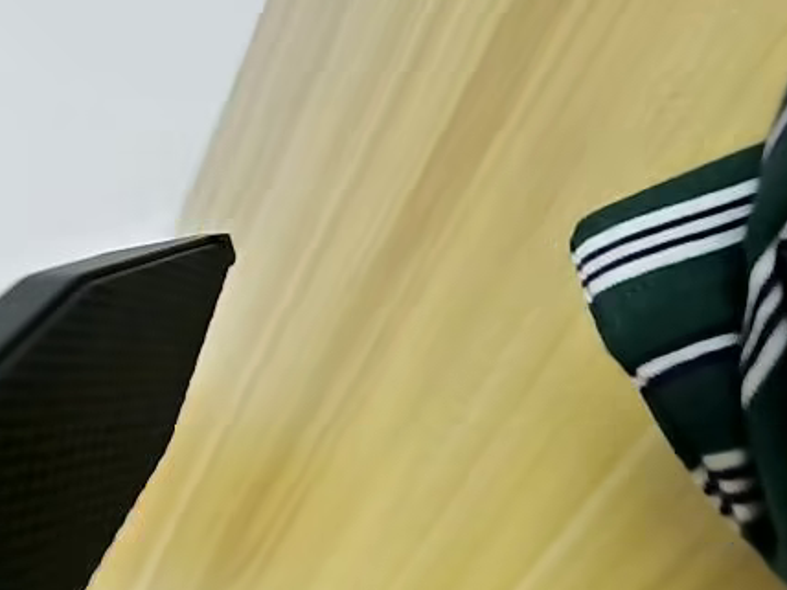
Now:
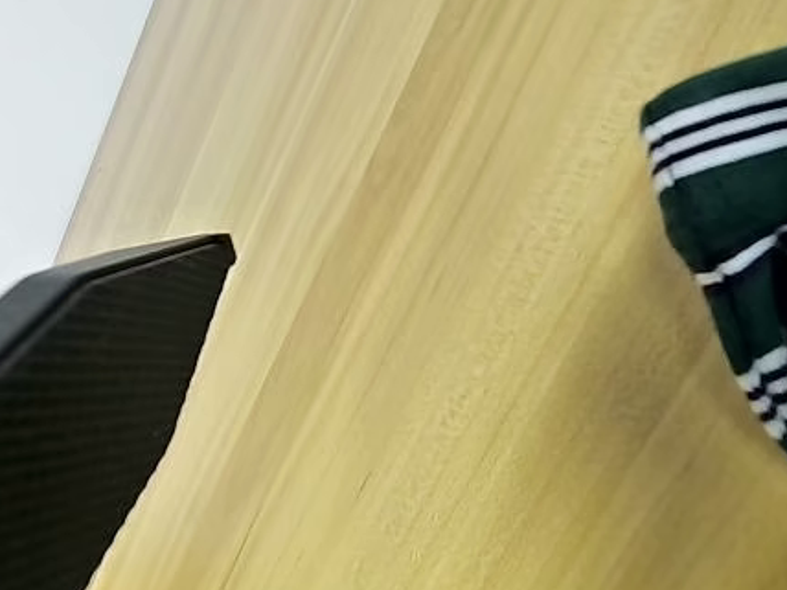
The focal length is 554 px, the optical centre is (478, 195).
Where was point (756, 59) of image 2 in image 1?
moved
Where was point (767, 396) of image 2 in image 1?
on the gripper
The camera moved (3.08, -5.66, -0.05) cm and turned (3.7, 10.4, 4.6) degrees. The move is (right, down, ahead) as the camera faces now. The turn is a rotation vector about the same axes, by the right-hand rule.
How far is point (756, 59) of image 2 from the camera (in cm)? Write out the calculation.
In image 1: it moved, so can't triangulate
Depth ≈ 8.8 cm
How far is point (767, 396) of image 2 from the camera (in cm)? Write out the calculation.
In image 1: it moves with the camera, so can't triangulate
Depth ≈ 8.1 cm
